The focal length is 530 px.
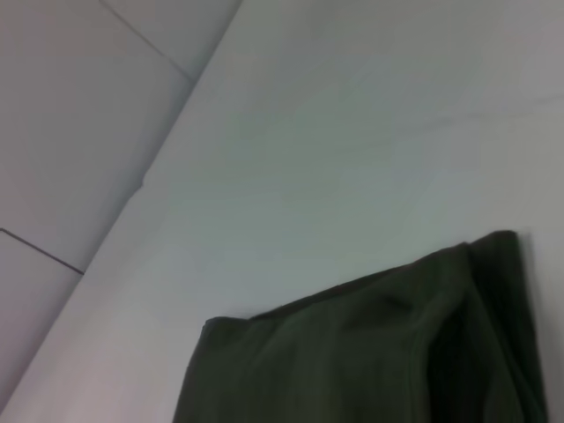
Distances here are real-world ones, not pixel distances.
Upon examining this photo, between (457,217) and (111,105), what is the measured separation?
0.683 metres

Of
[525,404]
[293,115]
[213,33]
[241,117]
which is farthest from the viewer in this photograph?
[213,33]

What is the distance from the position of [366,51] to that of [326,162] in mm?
152

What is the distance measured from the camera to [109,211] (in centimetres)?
87.7

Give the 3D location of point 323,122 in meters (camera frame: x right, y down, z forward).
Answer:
(0.039, -0.096, 0.559)

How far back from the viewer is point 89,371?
24.50 inches

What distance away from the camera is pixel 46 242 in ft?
2.678

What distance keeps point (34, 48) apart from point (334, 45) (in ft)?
1.509

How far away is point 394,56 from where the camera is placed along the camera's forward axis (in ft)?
1.755

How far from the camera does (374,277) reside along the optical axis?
0.381 m

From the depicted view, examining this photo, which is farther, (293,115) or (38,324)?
(38,324)

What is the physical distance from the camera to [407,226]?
389 mm

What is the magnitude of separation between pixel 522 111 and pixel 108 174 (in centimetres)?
67.8

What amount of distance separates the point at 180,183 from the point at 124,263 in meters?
0.133

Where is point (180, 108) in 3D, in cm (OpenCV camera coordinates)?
(-19.2, -19.0, 96.5)

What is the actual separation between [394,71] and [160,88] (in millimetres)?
539

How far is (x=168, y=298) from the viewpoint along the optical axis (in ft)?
1.924

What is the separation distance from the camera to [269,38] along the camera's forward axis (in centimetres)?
82.6

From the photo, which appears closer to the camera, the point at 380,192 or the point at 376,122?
the point at 380,192

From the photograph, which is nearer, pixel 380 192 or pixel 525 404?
pixel 525 404

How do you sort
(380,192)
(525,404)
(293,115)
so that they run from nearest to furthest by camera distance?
(525,404) < (380,192) < (293,115)

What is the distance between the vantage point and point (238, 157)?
665mm

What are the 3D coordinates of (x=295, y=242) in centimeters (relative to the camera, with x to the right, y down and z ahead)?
(0.8, 2.6, 47.4)
